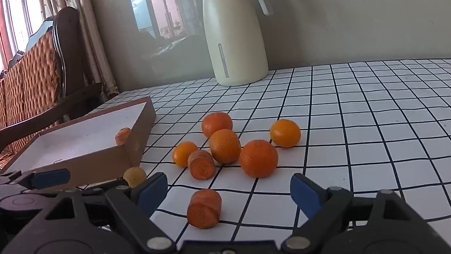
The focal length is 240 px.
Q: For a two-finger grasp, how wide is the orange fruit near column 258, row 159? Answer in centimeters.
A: 3.9 centimeters
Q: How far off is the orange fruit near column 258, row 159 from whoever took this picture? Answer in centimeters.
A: 22.3 centimeters
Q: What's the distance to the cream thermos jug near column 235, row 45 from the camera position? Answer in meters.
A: 0.493 meters
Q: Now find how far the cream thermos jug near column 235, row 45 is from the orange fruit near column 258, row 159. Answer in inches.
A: 13.2 inches
